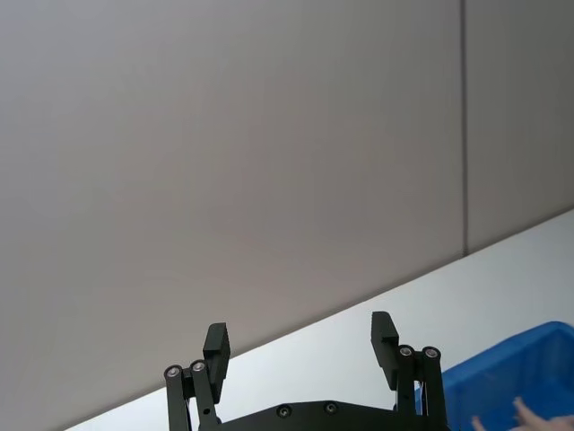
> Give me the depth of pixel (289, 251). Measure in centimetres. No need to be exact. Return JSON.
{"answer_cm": 43}
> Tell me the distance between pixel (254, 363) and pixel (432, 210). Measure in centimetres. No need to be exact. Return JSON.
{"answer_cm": 31}
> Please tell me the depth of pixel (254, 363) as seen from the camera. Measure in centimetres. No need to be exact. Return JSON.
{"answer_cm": 44}
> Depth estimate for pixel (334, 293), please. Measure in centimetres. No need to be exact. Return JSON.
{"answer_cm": 48}
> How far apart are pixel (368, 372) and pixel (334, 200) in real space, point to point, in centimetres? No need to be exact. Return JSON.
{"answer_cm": 20}
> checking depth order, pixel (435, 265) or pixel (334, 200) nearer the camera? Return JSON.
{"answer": "pixel (334, 200)"}
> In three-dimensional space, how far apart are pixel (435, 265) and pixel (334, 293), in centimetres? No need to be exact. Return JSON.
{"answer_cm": 17}
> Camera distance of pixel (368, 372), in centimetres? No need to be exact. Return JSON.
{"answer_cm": 40}
